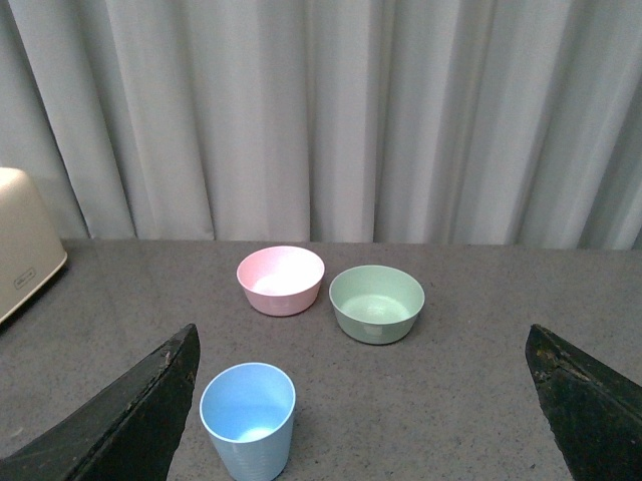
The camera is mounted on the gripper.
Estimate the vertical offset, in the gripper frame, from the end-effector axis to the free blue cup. The vertical component of the free blue cup's offset from the gripper axis, in the wrist image, is 24.3 centimetres down.
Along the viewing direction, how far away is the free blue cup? The camera depth at the free blue cup is 37.1 centimetres.
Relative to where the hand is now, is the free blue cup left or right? Relative to my fingers, the free blue cup is on my left.
